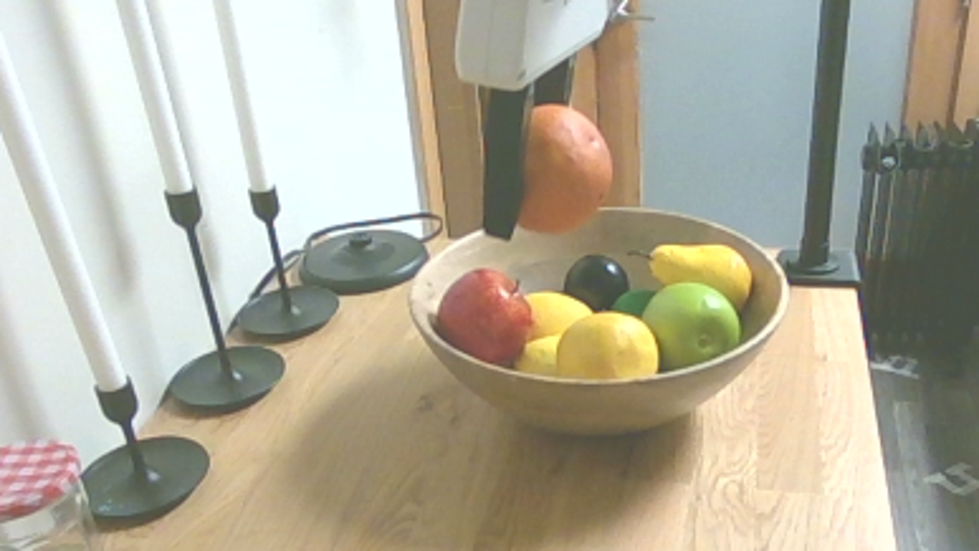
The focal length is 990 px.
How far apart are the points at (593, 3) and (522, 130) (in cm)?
11.2
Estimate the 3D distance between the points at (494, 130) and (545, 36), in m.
0.063
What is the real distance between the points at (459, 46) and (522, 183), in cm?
10.1
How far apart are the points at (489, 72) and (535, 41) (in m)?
0.028
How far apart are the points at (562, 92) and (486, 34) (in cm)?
14.2
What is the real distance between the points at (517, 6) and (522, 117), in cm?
7.9
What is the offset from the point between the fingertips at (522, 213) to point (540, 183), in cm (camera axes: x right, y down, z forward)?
1.1, -2.2, 2.2
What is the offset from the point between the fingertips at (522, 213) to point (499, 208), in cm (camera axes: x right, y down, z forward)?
-1.3, 0.2, -4.3
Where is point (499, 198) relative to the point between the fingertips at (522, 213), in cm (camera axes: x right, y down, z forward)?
-1.3, -0.3, -4.7
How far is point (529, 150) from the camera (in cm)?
55.0
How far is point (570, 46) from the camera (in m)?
0.558
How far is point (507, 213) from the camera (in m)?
0.568
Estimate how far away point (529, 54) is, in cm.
47.7
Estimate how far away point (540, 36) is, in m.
0.489
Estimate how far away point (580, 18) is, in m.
0.567
